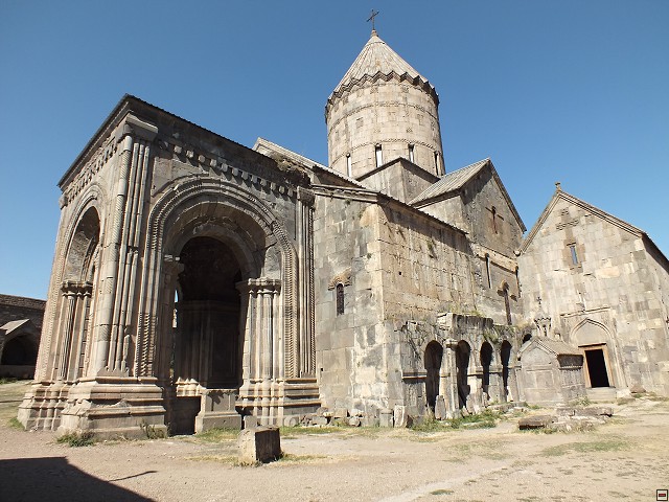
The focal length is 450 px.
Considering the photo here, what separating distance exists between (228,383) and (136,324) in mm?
6842

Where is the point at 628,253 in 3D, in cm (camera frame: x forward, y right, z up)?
(1636, 1062, -9)

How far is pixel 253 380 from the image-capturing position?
1212 centimetres

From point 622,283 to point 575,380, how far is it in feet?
13.8

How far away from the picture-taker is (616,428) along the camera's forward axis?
9.09 meters

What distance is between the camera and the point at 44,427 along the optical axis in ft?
37.4

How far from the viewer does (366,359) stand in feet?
37.9

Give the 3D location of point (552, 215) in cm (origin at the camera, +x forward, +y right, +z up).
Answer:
(1873, 901, 145)

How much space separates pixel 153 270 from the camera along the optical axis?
10.3m

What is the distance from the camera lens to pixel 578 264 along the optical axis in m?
17.7

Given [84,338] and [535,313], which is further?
[535,313]

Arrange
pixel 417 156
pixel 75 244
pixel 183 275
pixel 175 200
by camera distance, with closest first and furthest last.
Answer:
pixel 175 200
pixel 75 244
pixel 183 275
pixel 417 156

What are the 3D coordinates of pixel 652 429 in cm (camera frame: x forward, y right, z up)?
(880, 618, -346)

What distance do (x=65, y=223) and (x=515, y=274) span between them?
55.8 feet

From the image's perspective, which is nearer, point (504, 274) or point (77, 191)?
point (77, 191)

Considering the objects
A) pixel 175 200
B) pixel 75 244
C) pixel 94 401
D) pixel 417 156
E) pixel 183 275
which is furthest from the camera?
pixel 417 156

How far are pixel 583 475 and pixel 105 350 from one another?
8.48 m

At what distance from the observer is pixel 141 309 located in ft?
32.3

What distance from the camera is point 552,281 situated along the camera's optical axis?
60.1ft

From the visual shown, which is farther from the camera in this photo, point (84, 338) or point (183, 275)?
point (183, 275)

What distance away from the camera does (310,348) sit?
503 inches

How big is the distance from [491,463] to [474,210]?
1302 cm

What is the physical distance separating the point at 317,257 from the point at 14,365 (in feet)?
70.8
